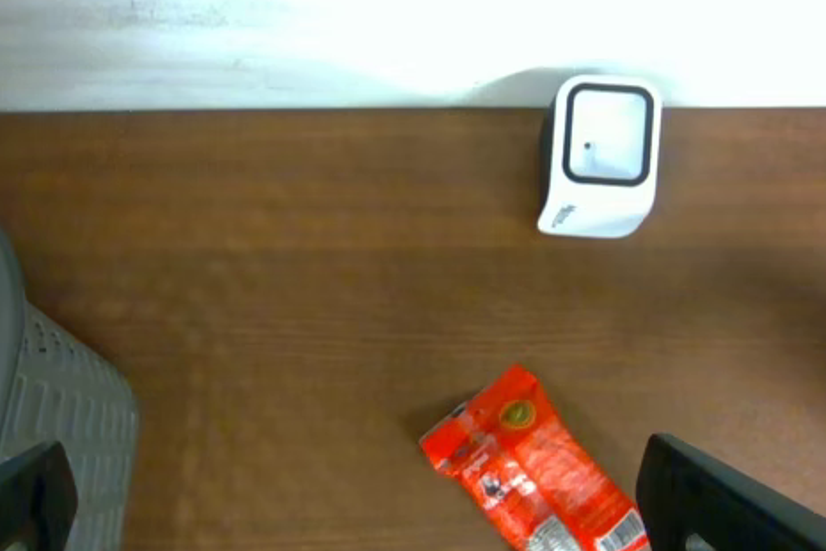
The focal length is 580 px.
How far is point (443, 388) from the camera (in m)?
0.504
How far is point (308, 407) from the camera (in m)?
0.499
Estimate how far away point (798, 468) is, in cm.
47.9
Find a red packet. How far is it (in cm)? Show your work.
Position in the image: (503, 445)
Endpoints: (492, 523), (584, 452)
Size in the image = √((584 - 492)² + (523 - 452)²) = 116 px
Actual size ≈ 9.2 cm
Distance from the camera = focal length × actual size / size in the image = 580 × 9.2 / 116 = 46.0 cm
